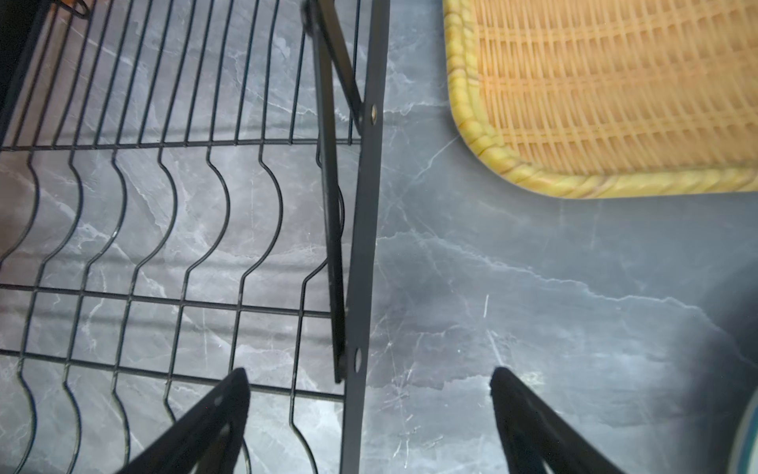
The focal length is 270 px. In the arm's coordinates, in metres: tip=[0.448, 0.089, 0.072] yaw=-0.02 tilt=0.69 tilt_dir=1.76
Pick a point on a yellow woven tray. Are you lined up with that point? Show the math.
Yellow woven tray: at (604, 96)
Where the gripper would land if lowered vertically: (389, 349)
Error right in the picture ~ 0.123 m
Error up in the picture ~ 0.132 m
Picture right, in the arm's axes = (cos(yaw), sin(yaw)) = (cos(-0.02), sin(-0.02)) = (1.000, -0.020)
Picture up, in the arm's axes = (-sin(yaw), cos(yaw)) = (0.020, 1.000)
Move = error right * picture right + error up * picture up = 0.123 * (1.000, -0.020) + 0.132 * (0.020, 1.000) = (0.126, 0.130) m
New position = tip + move = (0.448, 0.089) + (0.126, 0.130) = (0.574, 0.219) m
Length of the move = sqrt(0.126**2 + 0.130**2) = 0.181 m
Lined up (within 0.02 m)? 0.181 >= 0.02, so no
